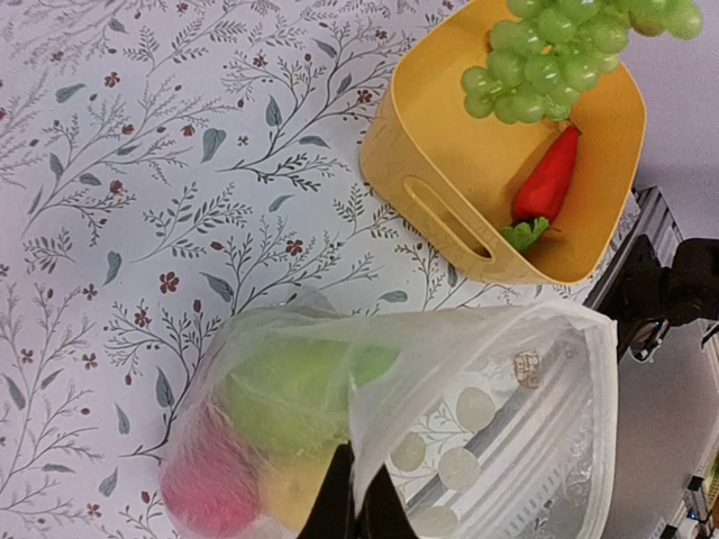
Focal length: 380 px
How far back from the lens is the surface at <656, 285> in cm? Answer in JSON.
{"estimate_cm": 35.7}

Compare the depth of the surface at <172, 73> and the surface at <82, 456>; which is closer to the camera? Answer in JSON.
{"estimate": "surface at <82, 456>"}

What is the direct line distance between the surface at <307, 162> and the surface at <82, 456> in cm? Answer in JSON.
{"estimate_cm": 31.7}

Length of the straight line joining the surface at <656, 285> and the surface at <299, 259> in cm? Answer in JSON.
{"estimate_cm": 40.5}

